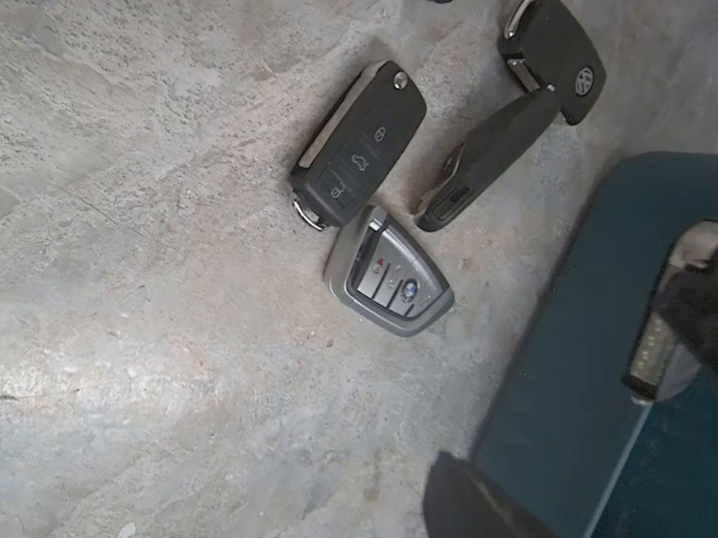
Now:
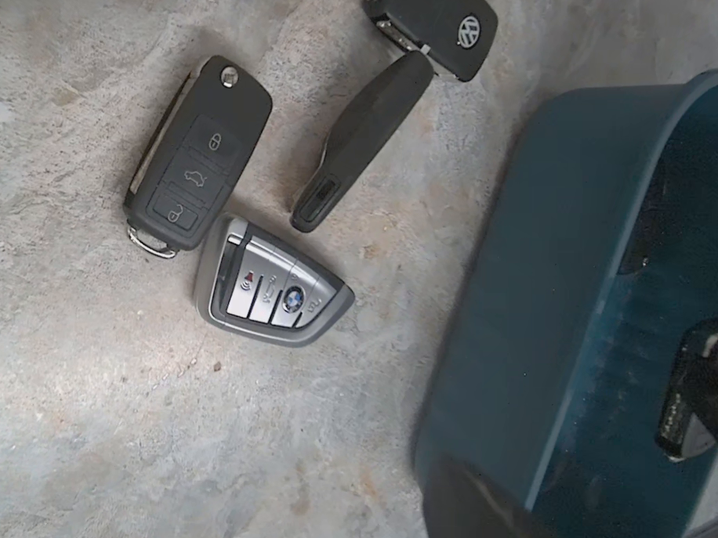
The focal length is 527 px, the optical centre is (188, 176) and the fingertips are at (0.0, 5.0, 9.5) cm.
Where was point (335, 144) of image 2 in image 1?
[471, 156]
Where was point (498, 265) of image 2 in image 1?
[570, 299]
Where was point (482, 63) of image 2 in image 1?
[588, 112]
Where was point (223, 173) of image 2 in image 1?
[382, 162]
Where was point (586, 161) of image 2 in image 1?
[670, 211]
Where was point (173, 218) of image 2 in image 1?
[335, 194]
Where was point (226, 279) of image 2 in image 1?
[361, 260]
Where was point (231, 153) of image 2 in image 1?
[391, 146]
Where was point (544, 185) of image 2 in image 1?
[626, 229]
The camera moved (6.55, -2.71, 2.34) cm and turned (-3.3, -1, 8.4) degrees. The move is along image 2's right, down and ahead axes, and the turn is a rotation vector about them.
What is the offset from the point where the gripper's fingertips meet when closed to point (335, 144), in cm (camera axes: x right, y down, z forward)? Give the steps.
Same point in image 1: (471, 156)
Lens distortion: small
With the camera's turn undone = (471, 156) rotated by (3.3, 1, -8.4) degrees = (476, 83)
Shift in x = 476 - 335 = 141 px
Pixels from centre = 476 - 188 = 288 px
Depth = (focal length * move right - pixels from centre * move ahead) / shift = (527 * 6.55 - 288 * 2.34) / 141 = (3451.85 - 673.92) / 141 = 2777.93 / 141 = 19.7 cm
Right of the camera = (x - centre x) * depth / focal length = (335 - 188) * 19.7 / 527 = 5.5 cm
Down from the camera = (y - centre y) * depth / focal length = (144 - 176) * 19.7 / 527 = -1.2 cm
From the fingertips = (right, down, depth) - fingertips = (5.5, -1.2, 19.7) - (0.0, 5.0, 9.5) = (5.5, -6.2, 10.2) cm
Would the fingertips close on that exact spot? no
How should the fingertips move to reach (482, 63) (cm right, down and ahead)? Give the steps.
Same point in image 1: (588, 112)
Lens distortion: small
With the camera's turn undone = (588, 112) rotated by (3.3, 1, -8.4) degrees = (591, 20)
Shift in x = 591 - 482 = 109 px
Pixels from centre = 591 - 188 = 403 px
Depth = (focal length * move right - pixels from centre * move ahead) / shift = (527 * 6.55 - 403 * 2.34) / 109 = (3451.85 - 943.02) / 109 = 2508.83 / 109 = 23.0 cm
Right of the camera ≈ 12.9 cm
Down from the camera ≈ -4.6 cm
From the fingertips = (right, down, depth) - fingertips = (12.9, -4.6, 23.0) - (0.0, 5.0, 9.5) = (12.9, -9.6, 13.5) cm
Would the fingertips close on that exact spot? no
